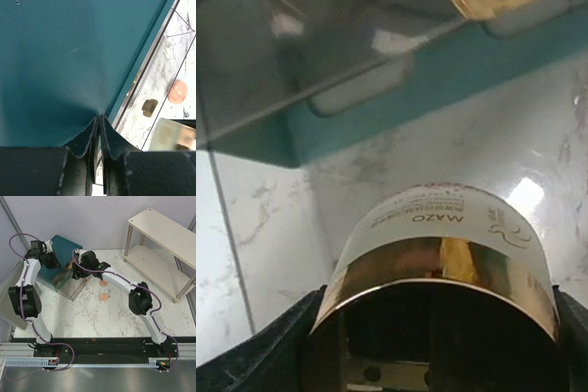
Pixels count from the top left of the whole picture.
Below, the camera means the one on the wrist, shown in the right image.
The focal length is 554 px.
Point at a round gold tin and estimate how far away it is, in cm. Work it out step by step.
Location: (436, 361)
Endpoints: (308, 334), (559, 334)
Apparent span = 559 - 308 = 251 px
True span: about 5.0 cm
Depth = focal length * true span / apparent span = 554 * 5.0 / 251 = 11.0 cm
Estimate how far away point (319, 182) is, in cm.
31.9
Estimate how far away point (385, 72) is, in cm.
30.1
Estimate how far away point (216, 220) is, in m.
0.347
